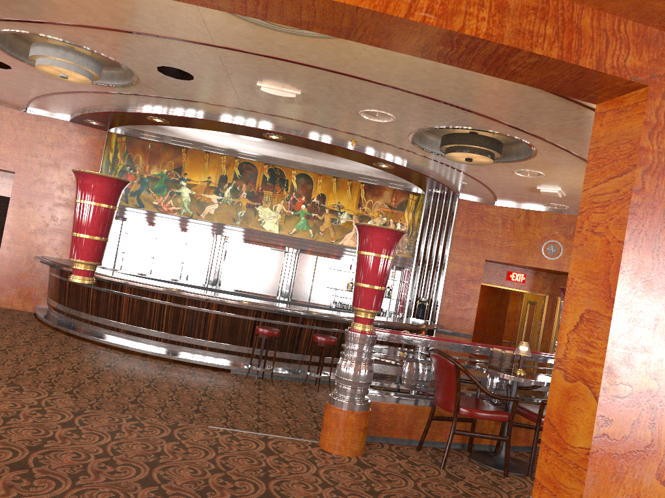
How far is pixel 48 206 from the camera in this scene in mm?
10490

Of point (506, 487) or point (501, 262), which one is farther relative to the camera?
point (501, 262)

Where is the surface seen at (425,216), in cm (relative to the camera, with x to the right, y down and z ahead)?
(187, -82, 1152)

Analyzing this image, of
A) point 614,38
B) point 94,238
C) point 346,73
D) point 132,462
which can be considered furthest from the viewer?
point 346,73

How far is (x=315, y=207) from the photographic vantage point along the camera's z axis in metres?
11.4

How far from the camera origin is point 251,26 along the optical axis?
494 centimetres

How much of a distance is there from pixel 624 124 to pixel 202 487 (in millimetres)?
2610

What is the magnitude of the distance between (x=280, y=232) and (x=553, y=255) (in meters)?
5.28

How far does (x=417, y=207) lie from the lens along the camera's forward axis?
458 inches

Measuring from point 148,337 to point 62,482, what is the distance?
575cm

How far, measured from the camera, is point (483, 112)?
241 inches

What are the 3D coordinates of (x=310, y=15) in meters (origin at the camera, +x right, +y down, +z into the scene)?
(-0.07, -0.79, 1.89)

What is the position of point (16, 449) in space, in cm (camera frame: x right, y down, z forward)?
(-171, 104, 311)

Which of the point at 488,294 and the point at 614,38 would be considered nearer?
the point at 614,38

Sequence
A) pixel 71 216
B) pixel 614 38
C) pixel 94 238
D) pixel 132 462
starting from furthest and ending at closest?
pixel 71 216
pixel 94 238
pixel 132 462
pixel 614 38

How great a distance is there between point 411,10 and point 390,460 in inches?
126

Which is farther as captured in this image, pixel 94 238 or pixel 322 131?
pixel 322 131

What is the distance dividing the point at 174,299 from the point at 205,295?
1.76 feet

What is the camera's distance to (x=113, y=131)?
1086cm

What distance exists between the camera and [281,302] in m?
11.0

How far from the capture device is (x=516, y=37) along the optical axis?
186 centimetres

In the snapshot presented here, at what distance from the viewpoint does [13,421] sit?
353cm

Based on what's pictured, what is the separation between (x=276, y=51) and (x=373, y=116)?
199cm
